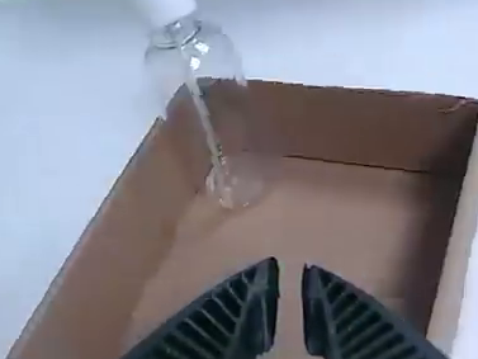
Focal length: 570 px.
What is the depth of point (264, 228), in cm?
33.1
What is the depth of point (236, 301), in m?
0.123
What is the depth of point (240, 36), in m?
0.490
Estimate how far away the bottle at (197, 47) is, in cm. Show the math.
Real size ≈ 4.0 cm
Edges: (149, 72), (225, 34)
Size in pixels = √((225 - 149)² + (72 - 34)²) = 85 px
Distance = focal length × real size / size in pixels = 570 × 4.0 / 85 = 26.8 cm
